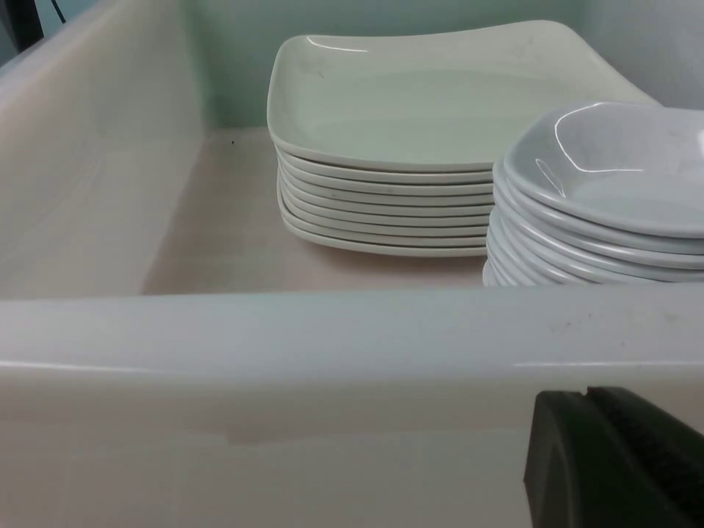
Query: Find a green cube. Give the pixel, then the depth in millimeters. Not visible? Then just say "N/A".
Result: N/A
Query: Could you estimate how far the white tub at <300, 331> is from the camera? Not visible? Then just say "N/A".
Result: 128 mm
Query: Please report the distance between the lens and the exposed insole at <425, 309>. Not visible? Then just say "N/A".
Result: N/A
